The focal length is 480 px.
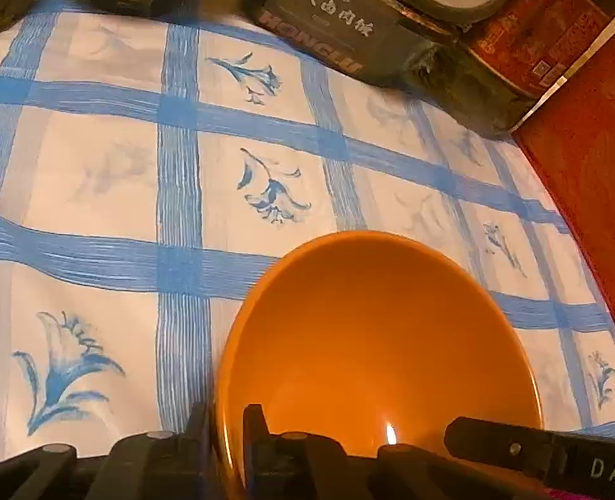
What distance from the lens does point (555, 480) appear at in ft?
0.487

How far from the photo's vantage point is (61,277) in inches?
7.91

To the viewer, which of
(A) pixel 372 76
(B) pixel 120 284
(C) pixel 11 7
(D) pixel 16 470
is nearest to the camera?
(D) pixel 16 470

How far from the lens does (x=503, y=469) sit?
17.8 cm

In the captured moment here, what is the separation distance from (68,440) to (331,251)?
0.431 ft

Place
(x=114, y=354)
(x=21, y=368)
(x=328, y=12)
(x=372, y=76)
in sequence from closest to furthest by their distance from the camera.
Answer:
(x=21, y=368)
(x=114, y=354)
(x=328, y=12)
(x=372, y=76)

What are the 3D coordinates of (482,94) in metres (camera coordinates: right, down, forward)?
(0.184, -0.162, 0.452)

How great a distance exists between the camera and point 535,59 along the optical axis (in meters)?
0.407

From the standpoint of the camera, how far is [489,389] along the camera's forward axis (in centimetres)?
20.3

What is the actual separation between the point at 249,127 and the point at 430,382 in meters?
0.201

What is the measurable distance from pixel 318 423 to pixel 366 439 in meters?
0.027

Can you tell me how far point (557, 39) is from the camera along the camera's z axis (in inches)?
15.19

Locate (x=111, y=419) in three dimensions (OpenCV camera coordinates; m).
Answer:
(-0.081, 0.070, 0.177)

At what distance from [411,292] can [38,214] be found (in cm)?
18.4

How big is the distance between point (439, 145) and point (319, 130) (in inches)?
5.41

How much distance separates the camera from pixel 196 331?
0.728 feet

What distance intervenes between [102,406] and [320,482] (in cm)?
13.4

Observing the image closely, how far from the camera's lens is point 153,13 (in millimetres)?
336

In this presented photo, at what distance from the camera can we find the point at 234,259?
0.834 ft

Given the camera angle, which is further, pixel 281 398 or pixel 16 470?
pixel 281 398

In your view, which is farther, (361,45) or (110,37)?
(361,45)

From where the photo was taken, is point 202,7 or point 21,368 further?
point 202,7

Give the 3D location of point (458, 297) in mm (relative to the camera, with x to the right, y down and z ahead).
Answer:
(68, 20, 205)
